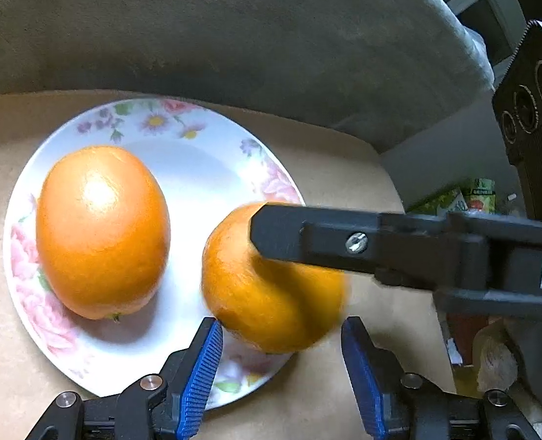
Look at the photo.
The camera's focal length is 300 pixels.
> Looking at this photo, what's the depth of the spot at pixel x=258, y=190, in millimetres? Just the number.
170
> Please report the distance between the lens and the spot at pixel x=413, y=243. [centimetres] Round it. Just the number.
6
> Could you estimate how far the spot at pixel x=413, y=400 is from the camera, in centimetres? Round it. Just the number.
6
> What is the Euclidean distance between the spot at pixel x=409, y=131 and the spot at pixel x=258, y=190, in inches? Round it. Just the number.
8
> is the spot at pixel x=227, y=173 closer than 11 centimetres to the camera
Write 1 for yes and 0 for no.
0
